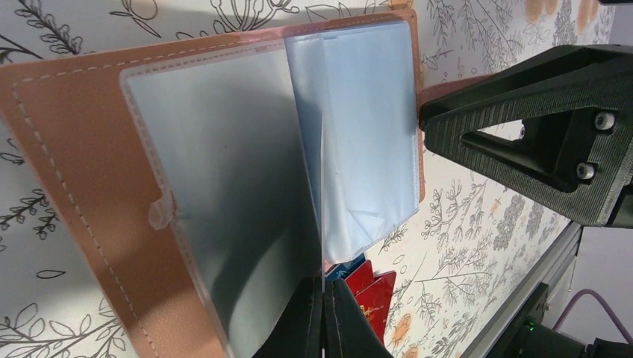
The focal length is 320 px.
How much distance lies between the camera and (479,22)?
0.668ft

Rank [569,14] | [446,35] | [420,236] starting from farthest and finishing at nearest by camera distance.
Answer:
[569,14]
[420,236]
[446,35]

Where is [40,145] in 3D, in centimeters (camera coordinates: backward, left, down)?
(-7.6, 6.6, -0.8)

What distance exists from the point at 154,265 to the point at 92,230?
0.066 feet

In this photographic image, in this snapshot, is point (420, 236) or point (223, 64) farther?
point (420, 236)

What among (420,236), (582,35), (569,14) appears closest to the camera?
(420,236)

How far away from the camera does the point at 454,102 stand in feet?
0.53

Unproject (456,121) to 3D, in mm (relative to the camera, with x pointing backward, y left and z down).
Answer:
(-142, -61, -25)

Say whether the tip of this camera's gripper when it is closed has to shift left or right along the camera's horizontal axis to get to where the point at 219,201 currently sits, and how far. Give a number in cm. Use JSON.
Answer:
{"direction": "left", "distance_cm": 3.3}

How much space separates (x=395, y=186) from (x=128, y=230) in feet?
0.38

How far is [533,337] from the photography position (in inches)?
15.37

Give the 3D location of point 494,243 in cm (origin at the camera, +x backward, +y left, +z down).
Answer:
(-30.9, -17.0, 6.3)

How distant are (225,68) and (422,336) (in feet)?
0.79

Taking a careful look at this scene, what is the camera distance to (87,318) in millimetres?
93

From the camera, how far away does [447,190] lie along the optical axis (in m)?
0.22

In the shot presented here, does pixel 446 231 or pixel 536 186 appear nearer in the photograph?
pixel 536 186

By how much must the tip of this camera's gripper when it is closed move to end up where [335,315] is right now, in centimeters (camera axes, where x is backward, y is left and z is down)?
(2.6, -0.2, -0.5)

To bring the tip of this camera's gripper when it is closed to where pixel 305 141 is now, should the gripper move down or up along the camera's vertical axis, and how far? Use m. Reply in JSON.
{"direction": "up", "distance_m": 0.048}

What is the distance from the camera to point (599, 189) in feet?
0.43

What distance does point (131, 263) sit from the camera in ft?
0.30

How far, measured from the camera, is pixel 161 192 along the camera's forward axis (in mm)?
92

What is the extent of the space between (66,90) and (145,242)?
1.74 inches

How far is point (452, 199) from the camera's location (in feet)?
0.76

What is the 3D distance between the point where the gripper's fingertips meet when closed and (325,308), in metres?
0.02

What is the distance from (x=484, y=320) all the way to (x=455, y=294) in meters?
0.10

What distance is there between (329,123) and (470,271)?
0.756 ft

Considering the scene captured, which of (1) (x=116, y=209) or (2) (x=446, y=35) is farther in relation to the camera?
(2) (x=446, y=35)
